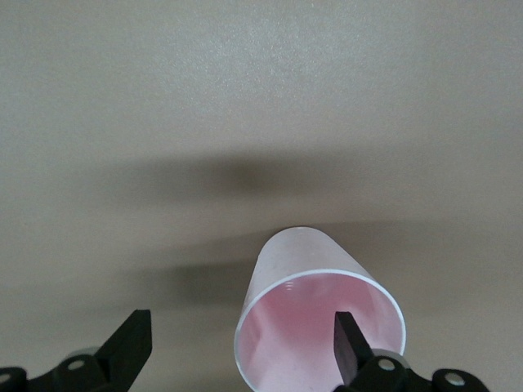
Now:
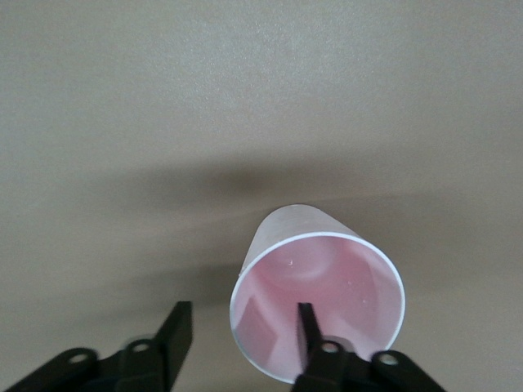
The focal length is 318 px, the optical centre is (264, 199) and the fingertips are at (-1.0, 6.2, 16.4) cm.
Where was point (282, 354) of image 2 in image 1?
[281, 380]
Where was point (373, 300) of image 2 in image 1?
[372, 330]
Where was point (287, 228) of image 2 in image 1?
[293, 259]
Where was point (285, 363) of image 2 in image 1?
[284, 390]
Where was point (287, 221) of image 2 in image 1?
[293, 250]
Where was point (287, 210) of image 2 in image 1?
[292, 234]
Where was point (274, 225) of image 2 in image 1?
[281, 253]
